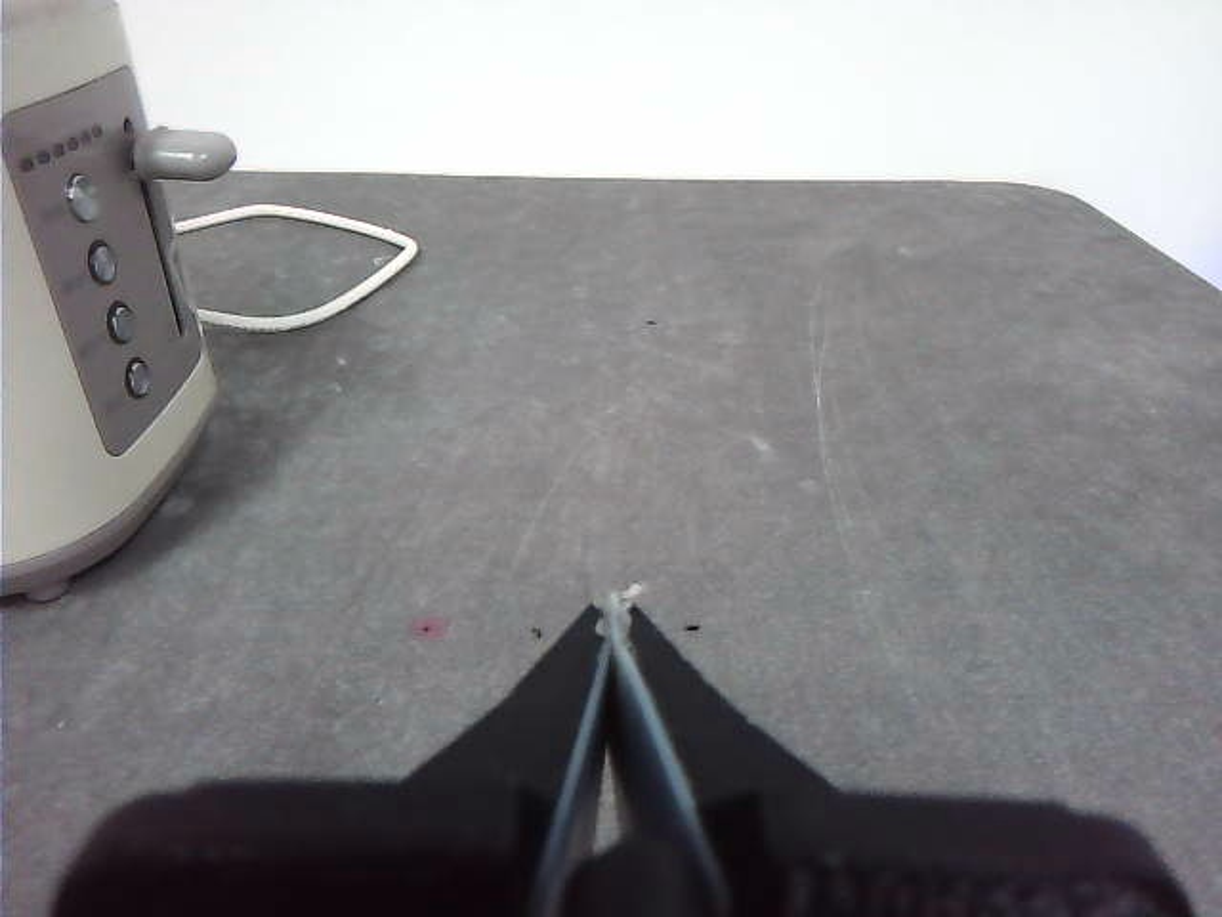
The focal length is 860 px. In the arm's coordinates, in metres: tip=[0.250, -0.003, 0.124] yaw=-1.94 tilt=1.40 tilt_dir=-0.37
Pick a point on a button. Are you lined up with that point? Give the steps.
Button: pixel (83, 199)
Spot straight below the gripper: below the image
Error right in the image ~ -0.165 m
Error up in the image ~ 0.163 m
Image right, in the arm's axes = (cos(yaw), sin(yaw)) = (cos(-1.94), sin(-1.94)) = (-0.361, -0.933)
Image up, in the arm's axes = (-sin(yaw), cos(yaw)) = (0.933, -0.361)
Move = error right * image right + error up * image up = -0.165 * (-0.361, -0.933) + 0.163 * (0.933, -0.361) = (0.212, 0.095) m
New position = tip + move = (0.250, -0.003) + (0.212, 0.095) = (0.462, 0.092) m
Length of the move = sqrt(0.212**2 + 0.095**2) = 0.232 m
Lined up (within 0.02 m)? 0.232 >= 0.02, so no
